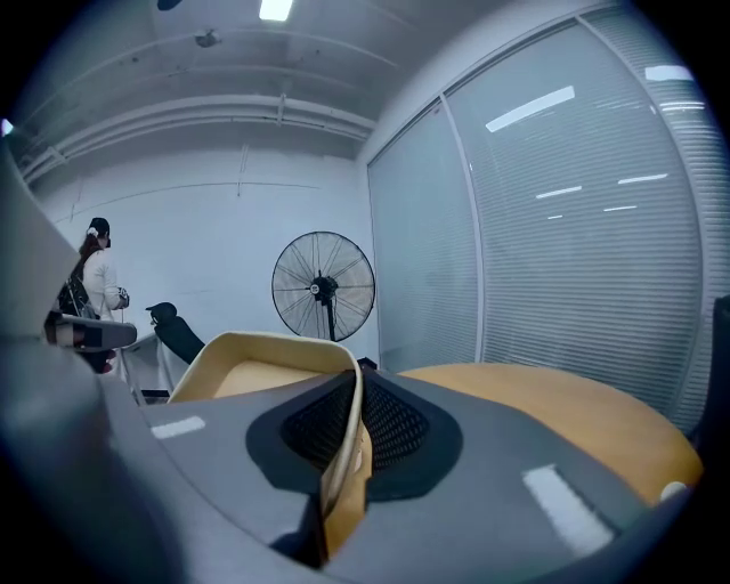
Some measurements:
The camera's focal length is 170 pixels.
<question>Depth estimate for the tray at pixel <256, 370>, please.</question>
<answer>In camera coordinates, the tray at pixel <256, 370> has a depth of 0.13 m.</answer>
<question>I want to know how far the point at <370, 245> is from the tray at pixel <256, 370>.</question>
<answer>The actual distance between the point at <370, 245> and the tray at pixel <256, 370> is close to 1.68 m.</answer>
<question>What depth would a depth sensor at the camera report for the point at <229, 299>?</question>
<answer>The camera sees the point at <229, 299> at a depth of 1.32 m.</answer>
